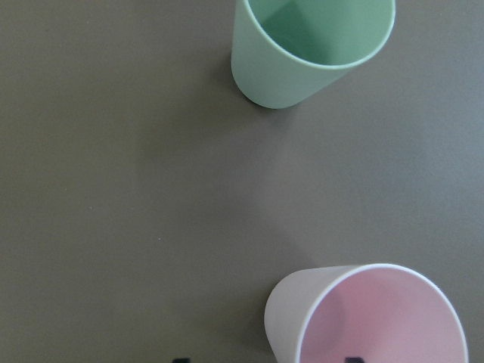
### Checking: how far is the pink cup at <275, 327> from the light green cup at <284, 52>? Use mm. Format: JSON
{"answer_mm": 137}

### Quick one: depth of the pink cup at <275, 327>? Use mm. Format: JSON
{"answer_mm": 185}

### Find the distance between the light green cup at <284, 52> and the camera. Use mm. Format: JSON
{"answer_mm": 153}

